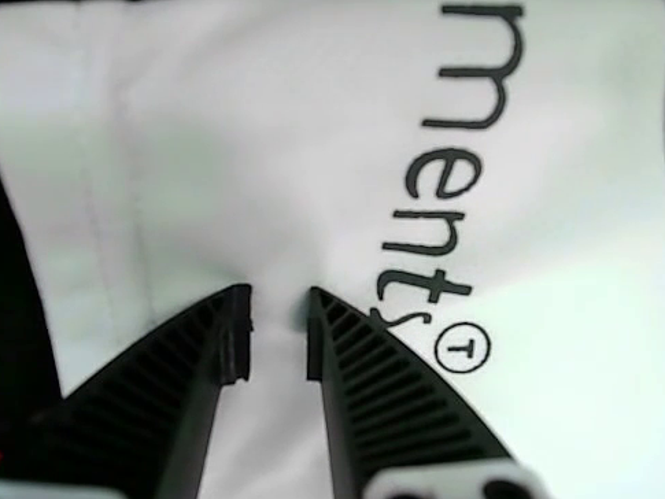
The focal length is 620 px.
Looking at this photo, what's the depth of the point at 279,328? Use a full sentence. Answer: The camera sees the point at 279,328 at a depth of 154 mm.
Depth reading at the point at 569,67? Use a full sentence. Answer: By my estimate, the point at 569,67 is 142 mm from the camera.
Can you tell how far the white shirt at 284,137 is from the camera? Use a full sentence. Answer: From where the picture was taken, the white shirt at 284,137 is about 139 mm away.
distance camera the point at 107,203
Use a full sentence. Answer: Looking through the camera, the point at 107,203 is about 141 mm away.
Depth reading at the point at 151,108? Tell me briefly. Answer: The depth of the point at 151,108 is 134 mm.
